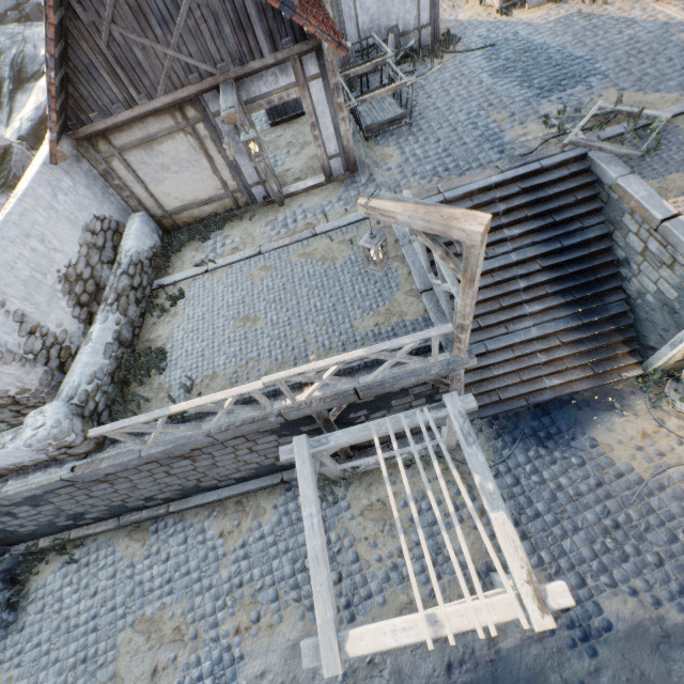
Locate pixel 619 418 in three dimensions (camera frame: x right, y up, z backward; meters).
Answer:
(6.41, -1.76, -7.90)

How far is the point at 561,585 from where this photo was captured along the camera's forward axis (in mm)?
4465

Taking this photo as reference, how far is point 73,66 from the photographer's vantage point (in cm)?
615

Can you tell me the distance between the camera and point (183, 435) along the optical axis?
6.26 metres

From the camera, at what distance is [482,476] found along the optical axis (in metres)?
5.21

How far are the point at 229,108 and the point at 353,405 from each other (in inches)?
234

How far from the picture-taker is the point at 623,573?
660 centimetres

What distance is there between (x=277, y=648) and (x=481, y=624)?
507 cm

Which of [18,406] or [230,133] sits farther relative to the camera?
[230,133]

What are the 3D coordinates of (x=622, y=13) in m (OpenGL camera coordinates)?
(8.33, 9.76, -10.16)

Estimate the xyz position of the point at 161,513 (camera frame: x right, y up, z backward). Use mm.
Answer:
(-4649, -4428, -8828)

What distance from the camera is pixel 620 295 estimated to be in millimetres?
8008

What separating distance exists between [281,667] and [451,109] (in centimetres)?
1426

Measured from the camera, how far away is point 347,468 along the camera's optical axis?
26.0ft

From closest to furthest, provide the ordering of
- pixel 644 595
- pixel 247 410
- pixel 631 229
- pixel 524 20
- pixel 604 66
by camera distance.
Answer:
pixel 247 410 → pixel 644 595 → pixel 631 229 → pixel 604 66 → pixel 524 20

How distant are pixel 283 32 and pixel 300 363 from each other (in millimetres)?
6190

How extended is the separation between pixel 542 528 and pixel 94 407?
945 cm

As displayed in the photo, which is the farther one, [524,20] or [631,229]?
[524,20]

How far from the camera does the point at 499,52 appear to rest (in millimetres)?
10609

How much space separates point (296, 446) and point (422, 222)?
14.1 feet

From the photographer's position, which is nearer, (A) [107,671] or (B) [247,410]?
(B) [247,410]

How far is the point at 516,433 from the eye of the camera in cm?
823

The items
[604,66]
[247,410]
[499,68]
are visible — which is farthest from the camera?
[499,68]
